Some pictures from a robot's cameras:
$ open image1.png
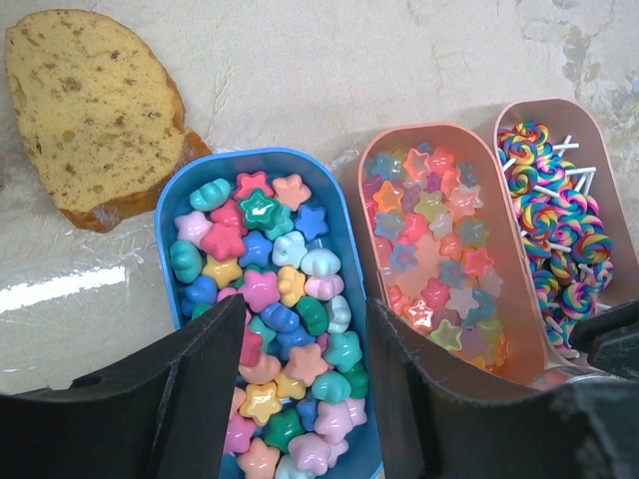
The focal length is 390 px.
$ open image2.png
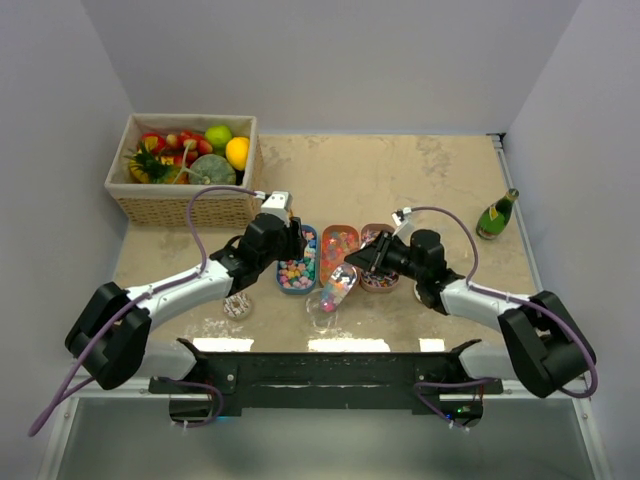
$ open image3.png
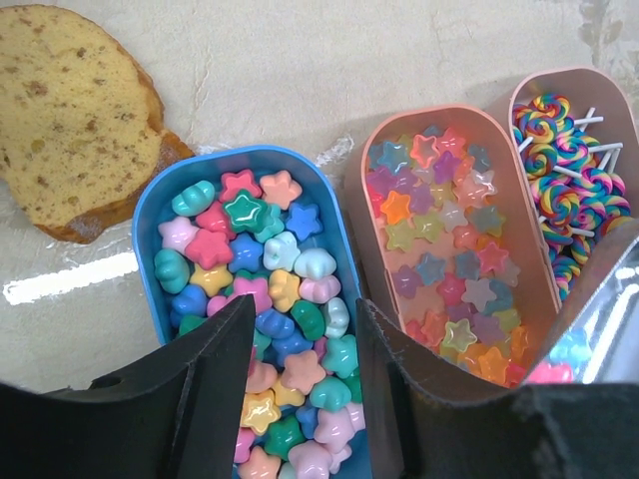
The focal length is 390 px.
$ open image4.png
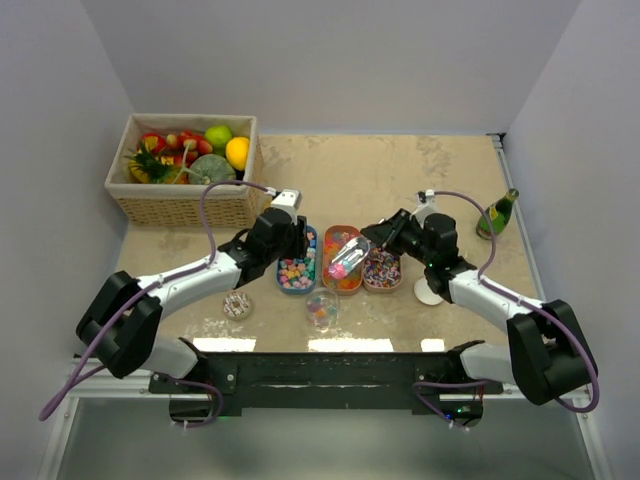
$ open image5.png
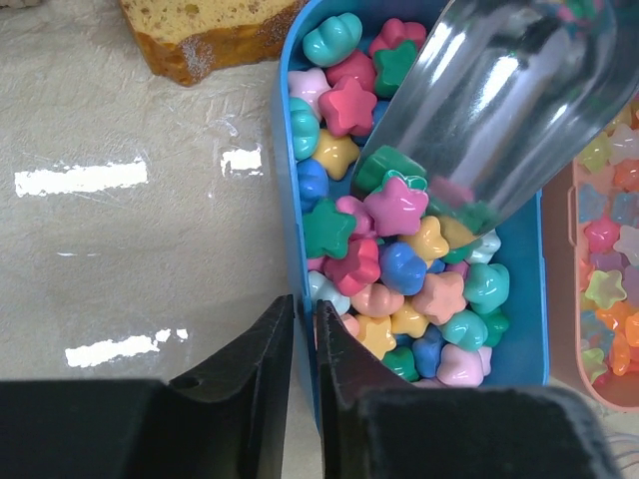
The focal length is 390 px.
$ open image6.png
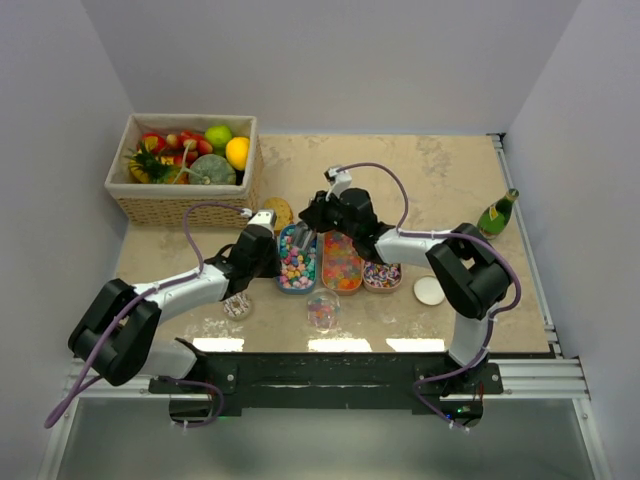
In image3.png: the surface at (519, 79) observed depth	11.5 in
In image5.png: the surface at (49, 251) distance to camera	6.0 in
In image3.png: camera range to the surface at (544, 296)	9.0 in
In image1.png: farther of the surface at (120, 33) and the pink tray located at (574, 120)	The pink tray located at (574, 120)
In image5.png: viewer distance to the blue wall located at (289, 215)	5.6 in
